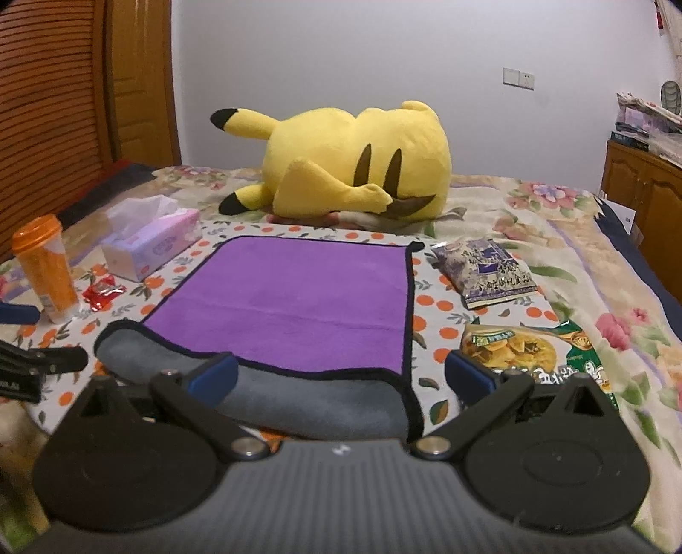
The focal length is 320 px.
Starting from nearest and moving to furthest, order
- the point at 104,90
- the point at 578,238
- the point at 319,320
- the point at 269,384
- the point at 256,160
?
the point at 269,384
the point at 319,320
the point at 578,238
the point at 104,90
the point at 256,160

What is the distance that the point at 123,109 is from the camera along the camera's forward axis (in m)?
1.20

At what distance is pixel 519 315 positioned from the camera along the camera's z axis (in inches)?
13.20

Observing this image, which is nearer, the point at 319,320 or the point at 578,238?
the point at 319,320

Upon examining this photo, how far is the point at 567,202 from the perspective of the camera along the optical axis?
2.332 ft

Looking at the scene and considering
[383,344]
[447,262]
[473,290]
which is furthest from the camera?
[447,262]

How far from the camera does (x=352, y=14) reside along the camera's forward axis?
1.19m

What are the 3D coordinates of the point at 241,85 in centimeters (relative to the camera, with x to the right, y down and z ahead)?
(-58.4, -111.8, 150.1)

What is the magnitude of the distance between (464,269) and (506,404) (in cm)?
32.8

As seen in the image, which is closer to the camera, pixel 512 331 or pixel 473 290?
pixel 512 331

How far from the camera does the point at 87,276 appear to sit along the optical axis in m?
0.40

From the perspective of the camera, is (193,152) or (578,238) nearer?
(578,238)

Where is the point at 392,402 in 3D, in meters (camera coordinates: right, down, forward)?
(0.035, 0.086, 0.207)

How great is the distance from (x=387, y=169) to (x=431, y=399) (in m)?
0.43

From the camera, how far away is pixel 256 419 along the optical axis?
0.705 ft

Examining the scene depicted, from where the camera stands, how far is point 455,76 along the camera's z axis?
126.5cm

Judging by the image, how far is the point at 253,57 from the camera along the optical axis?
4.572ft

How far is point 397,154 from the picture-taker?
533 millimetres

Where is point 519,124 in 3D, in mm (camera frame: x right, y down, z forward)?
(914, -803, 1300)

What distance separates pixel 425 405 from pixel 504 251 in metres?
0.27

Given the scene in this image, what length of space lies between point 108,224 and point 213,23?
5.175 ft

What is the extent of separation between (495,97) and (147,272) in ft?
5.39

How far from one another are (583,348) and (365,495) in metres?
0.28
